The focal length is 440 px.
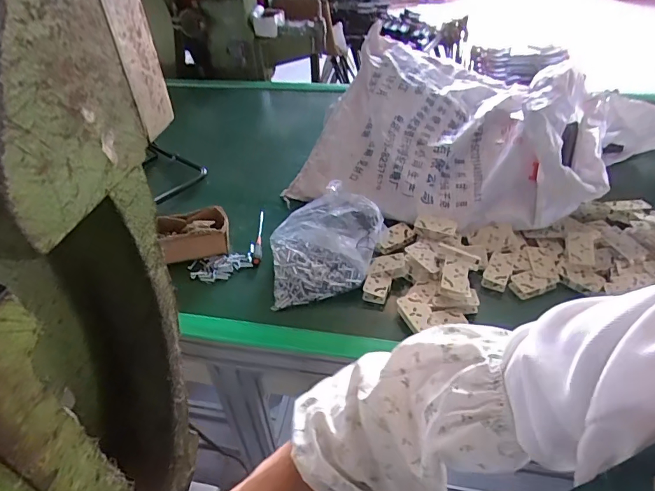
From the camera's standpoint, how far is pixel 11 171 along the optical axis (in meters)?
0.100

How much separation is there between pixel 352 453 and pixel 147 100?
0.320 m

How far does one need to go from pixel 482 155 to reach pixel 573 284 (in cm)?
33.3

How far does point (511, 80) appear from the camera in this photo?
2158 mm

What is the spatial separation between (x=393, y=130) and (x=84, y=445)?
3.017ft

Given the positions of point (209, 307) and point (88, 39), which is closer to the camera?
point (88, 39)

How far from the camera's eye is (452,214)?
2.960 feet

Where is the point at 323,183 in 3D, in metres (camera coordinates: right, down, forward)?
(-0.010, -0.146, 1.042)

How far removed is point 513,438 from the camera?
0.290m

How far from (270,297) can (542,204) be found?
0.554 metres

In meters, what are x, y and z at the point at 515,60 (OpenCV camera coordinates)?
(0.960, -0.945, 2.250)

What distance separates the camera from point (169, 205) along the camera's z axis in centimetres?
117.2

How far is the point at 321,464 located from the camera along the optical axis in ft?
1.197

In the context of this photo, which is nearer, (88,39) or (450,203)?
(88,39)

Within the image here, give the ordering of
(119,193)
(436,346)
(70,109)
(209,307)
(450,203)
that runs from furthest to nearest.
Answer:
1. (450,203)
2. (209,307)
3. (436,346)
4. (119,193)
5. (70,109)

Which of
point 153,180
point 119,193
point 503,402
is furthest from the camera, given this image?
point 153,180

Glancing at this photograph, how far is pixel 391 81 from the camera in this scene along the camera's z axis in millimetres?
1042

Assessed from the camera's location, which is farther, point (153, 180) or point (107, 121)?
point (153, 180)

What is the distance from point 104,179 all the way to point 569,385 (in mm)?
240

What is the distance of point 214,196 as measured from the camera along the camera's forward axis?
46.08 inches

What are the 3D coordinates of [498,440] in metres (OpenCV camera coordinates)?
(0.114, 0.130, 0.294)

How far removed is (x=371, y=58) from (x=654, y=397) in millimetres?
1055

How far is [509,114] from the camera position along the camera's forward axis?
1.062 metres
